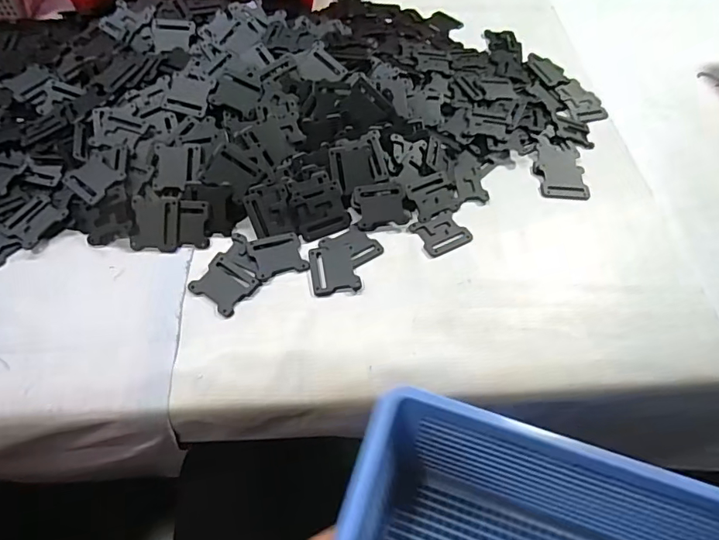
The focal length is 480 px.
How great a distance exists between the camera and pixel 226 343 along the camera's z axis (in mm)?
399

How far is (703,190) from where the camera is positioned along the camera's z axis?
0.566 meters

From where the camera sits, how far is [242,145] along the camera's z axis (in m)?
0.473

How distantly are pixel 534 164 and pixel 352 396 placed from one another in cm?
34.2

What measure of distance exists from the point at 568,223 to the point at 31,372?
50.9cm

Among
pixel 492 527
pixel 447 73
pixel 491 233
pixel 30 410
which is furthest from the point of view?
pixel 447 73

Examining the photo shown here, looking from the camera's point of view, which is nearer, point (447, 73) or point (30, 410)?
point (30, 410)

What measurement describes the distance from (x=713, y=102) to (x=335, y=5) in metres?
0.536

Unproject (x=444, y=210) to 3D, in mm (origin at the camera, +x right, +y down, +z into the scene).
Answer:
(86, -61, 501)

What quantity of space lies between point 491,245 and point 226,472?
1.375 feet

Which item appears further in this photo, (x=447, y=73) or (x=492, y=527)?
(x=447, y=73)

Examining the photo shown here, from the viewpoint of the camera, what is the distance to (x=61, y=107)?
510 mm

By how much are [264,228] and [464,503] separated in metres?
0.305

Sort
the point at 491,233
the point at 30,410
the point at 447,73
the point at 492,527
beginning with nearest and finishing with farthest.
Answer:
the point at 30,410 → the point at 492,527 → the point at 491,233 → the point at 447,73

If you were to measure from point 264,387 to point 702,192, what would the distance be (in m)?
0.525

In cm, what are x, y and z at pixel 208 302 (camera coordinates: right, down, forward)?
(-13.2, 2.8, 41.8)

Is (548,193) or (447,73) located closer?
(548,193)

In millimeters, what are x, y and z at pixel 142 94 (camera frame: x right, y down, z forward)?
(-229, -186, 502)

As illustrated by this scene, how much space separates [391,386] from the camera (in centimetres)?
38.7

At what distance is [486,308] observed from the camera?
0.445 meters

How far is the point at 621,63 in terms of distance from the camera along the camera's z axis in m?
0.716

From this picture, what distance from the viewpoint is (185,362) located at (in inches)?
15.24

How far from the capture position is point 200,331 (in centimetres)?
40.3
